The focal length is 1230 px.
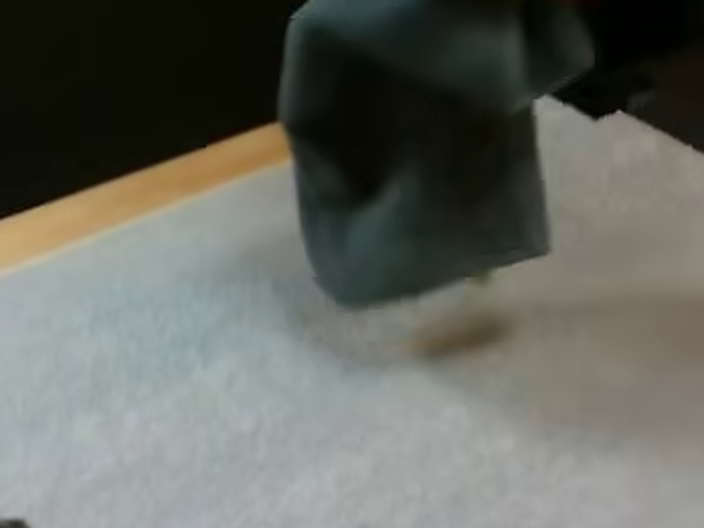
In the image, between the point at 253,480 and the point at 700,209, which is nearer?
the point at 253,480

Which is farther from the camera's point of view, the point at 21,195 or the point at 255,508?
the point at 21,195

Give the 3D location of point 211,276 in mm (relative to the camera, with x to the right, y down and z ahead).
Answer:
(-76, 7, 663)

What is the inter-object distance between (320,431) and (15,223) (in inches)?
9.98

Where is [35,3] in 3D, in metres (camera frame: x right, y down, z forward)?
(-0.184, -0.152, 0.724)

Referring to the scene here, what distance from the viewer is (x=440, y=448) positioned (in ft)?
1.823

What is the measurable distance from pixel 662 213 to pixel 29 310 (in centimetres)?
36.1

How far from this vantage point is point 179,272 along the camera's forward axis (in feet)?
2.180

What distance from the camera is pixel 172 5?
77.2 centimetres

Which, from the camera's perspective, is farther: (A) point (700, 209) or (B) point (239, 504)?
(A) point (700, 209)

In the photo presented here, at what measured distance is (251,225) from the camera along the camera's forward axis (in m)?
0.707

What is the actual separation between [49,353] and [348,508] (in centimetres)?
17.4

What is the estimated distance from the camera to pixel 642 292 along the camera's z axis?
65.5 centimetres

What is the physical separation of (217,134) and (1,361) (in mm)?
284

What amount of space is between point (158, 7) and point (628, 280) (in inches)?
13.14

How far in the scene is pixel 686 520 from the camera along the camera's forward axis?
52.1 cm

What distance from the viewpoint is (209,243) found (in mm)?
692

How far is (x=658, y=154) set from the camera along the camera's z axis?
775mm

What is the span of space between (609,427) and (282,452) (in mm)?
151

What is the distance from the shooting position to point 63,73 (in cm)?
75.7

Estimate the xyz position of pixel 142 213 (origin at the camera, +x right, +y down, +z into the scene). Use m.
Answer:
(-0.121, -0.029, 0.715)
